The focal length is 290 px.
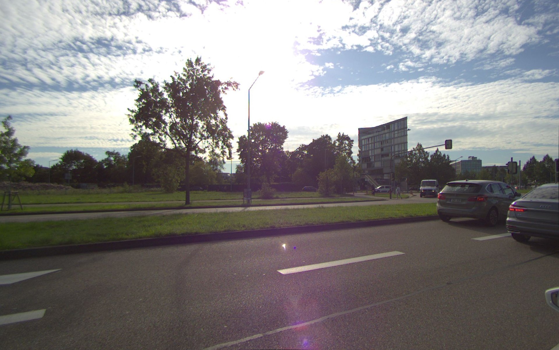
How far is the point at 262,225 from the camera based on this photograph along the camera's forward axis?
26.4ft

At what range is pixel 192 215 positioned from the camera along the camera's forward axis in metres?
10.0

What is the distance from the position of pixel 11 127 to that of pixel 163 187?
41.3 m

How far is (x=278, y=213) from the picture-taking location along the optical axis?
10.3 m

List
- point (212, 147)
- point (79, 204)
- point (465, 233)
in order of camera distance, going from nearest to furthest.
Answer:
point (465, 233) < point (79, 204) < point (212, 147)

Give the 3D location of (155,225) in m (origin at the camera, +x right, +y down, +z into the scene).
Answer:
(-3.24, 1.20, 7.37)

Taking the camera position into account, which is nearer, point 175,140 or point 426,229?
point 426,229

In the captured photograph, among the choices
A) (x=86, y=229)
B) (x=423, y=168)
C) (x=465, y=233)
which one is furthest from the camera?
(x=423, y=168)

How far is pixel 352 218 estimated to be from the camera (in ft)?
31.9

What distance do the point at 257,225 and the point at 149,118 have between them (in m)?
17.4

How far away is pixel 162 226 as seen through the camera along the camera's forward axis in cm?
748

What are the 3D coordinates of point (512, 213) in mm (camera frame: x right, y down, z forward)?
(5437, 826, 6746)

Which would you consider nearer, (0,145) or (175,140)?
(0,145)

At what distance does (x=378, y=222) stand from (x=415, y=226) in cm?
127

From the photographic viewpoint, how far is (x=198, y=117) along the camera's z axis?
2274 centimetres

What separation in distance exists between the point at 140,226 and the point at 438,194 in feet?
33.3

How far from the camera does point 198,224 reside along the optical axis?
783 cm

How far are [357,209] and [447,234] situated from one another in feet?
14.1

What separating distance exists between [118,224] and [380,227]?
7.70m

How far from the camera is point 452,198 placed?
10384 millimetres

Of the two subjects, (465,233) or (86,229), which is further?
(465,233)

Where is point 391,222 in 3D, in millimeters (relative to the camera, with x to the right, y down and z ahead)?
(3892, 1538, 10127)

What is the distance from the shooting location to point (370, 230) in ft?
27.8
